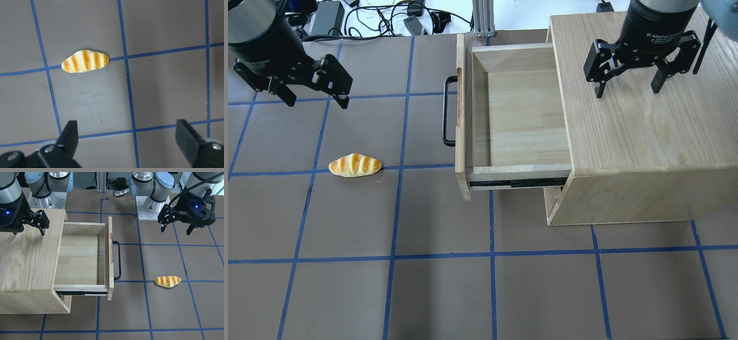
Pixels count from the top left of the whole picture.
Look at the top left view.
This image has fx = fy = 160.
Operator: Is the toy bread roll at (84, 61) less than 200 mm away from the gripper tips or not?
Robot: no
